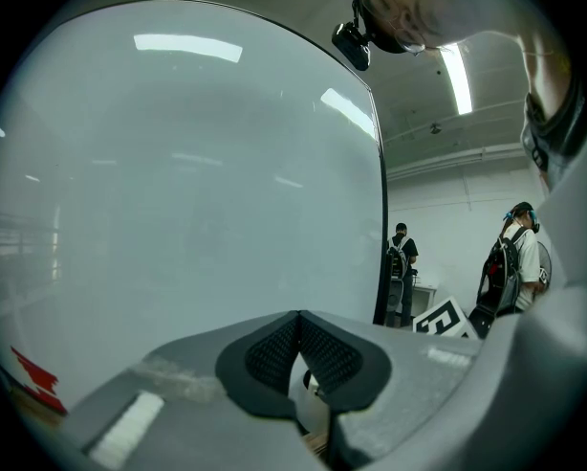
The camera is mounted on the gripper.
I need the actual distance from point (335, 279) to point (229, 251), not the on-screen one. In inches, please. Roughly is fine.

6 inches

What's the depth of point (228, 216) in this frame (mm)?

140 millimetres

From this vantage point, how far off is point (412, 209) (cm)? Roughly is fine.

242 centimetres

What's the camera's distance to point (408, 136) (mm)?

2029 millimetres

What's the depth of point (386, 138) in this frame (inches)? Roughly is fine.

92 inches

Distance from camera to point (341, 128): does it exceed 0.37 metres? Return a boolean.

false

